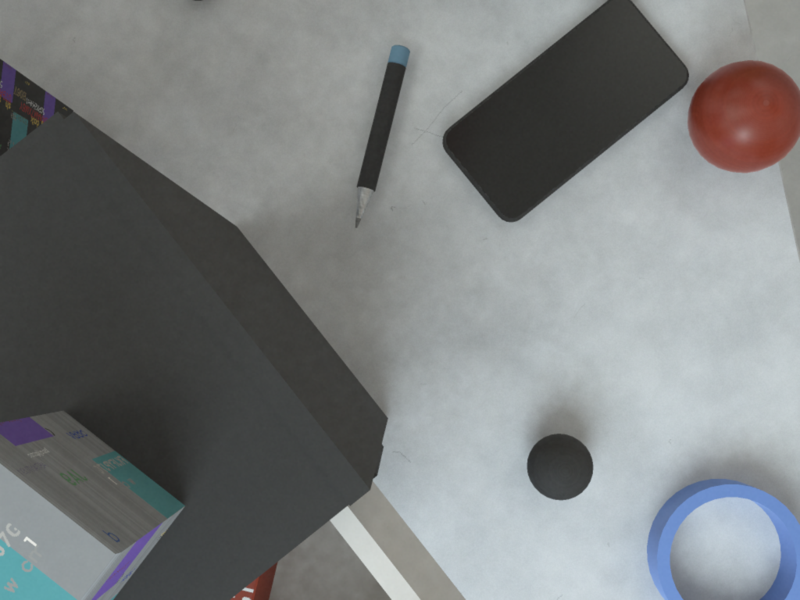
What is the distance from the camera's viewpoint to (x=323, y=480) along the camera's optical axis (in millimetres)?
300

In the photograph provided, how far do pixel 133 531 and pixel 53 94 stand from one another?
43.3 cm

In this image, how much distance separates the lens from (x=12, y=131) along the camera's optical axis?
518 millimetres

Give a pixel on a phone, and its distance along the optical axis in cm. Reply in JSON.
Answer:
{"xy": [565, 108], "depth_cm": 59.5}

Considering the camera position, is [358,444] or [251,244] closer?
[358,444]

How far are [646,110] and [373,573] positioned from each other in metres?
0.377

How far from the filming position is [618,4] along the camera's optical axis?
59.8cm

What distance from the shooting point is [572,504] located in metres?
0.591

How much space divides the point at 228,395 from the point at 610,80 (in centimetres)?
38.8

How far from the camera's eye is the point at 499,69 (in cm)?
60.5

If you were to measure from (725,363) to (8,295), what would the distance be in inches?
17.45

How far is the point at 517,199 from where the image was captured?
59.2 centimetres

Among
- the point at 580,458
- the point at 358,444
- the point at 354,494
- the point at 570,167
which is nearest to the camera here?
the point at 354,494

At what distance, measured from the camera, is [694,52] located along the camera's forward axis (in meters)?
0.604

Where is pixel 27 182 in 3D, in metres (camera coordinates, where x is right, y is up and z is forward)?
(-0.121, 0.038, 0.305)

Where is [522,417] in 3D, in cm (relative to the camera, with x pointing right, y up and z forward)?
(7.7, -7.4, 59.4)

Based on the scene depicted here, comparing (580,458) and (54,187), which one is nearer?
(54,187)

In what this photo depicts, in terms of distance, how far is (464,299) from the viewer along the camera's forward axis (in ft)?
1.960
